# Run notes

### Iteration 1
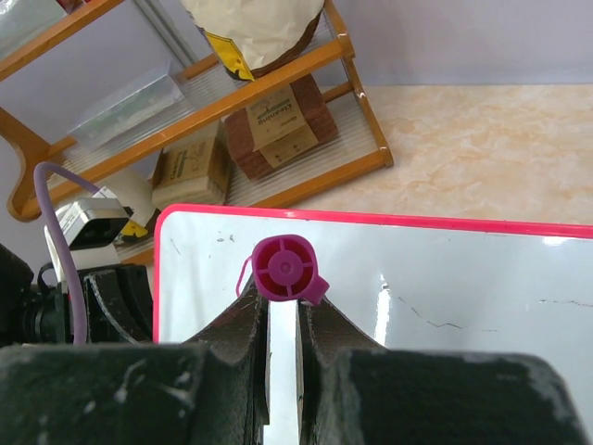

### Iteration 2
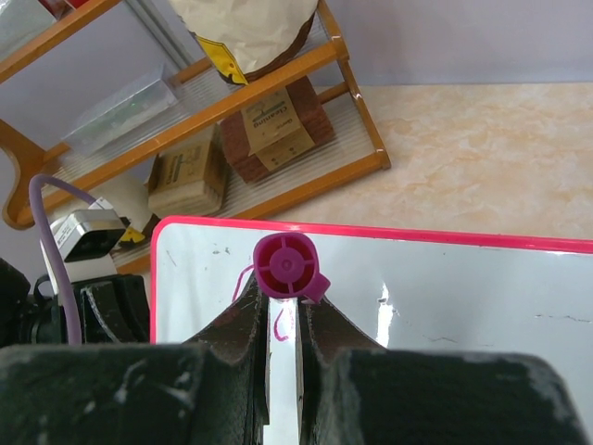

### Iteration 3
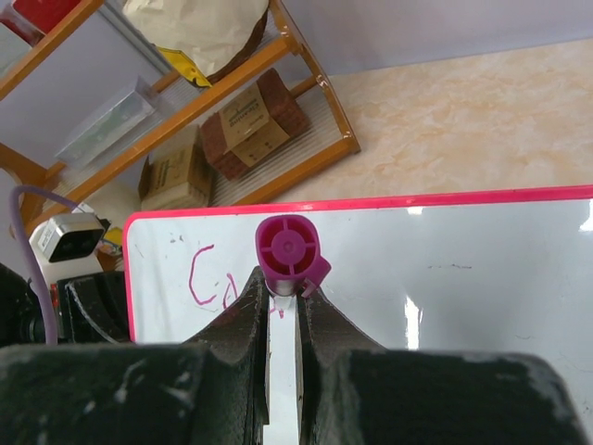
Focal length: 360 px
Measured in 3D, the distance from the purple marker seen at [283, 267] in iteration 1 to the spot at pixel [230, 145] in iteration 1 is 44.4 centimeters.
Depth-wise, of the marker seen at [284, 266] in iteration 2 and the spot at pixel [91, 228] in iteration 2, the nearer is the marker seen at [284, 266] in iteration 2.
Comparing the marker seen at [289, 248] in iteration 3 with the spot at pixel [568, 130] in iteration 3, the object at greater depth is the spot at pixel [568, 130] in iteration 3.
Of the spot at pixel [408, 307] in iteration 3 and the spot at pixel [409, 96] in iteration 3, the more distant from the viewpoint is the spot at pixel [409, 96] in iteration 3.
